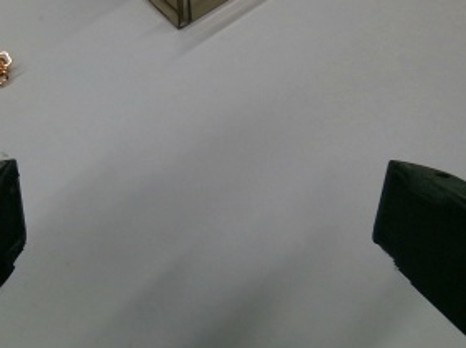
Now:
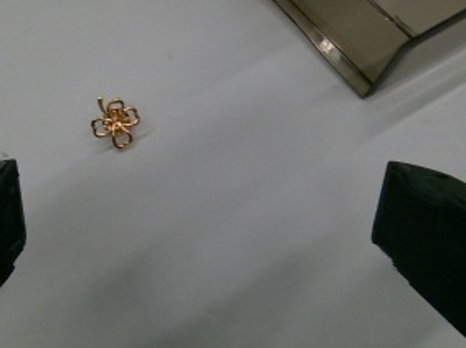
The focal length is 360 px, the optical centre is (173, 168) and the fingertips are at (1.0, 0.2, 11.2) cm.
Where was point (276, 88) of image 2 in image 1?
[117, 29]
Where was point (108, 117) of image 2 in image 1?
out of view
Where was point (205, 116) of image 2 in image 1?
[65, 55]
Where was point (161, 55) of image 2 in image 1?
[32, 16]
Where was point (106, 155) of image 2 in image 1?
out of view
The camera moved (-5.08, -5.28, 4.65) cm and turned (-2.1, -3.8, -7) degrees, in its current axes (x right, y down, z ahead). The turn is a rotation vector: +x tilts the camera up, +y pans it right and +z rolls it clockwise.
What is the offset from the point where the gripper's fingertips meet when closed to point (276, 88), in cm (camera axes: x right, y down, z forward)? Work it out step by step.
Match in image 1: (117, 29)
Lens distortion: small
Corrected for the turn = (117, 29) rotated by (2.1, 3.8, 7) degrees = (159, 10)
Parallax in x = 159 - 276 = -117 px
Pixels from centre = 159 - 173 = -14 px
Depth = (focal length * move right - pixels from centre * move ahead) / parallax = (360 * (-5.08) - (-14) * 4.65) / (-117) = (-1828.8 - (-65.1)) / (-117) = -1763.7 / (-117) = 15.1 cm
Right of the camera = (x - centre x) * depth / focal length = (276 - 173) * 15.1 / 360 = 4.3 cm
Down from the camera = (y - centre y) * depth / focal length = (88 - 168) * 15.1 / 360 = -3.4 cm
From the fingertips = (right, down, depth) - fingertips = (4.3, -3.4, 15.1) - (1.0, 0.2, 11.2) = (3.3, -3.6, 3.9) cm
Between the fingers? no
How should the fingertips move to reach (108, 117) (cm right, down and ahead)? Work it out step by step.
Match in image 1: out of view, so can't triangulate
Depth: about 14.4 cm
Right of the camera = (x - centre x) * depth / focal length = (108 - 173) * 14.4 / 360 = -2.6 cm
Down from the camera = (y - centre y) * depth / focal length = (117 - 168) * 14.4 / 360 = -2.0 cm
From the fingertips = (right, down, depth) - fingertips = (-2.6, -2.0, 14.4) - (1.0, 0.2, 11.2) = (-3.6, -2.2, 3.2) cm
Between the fingers? no
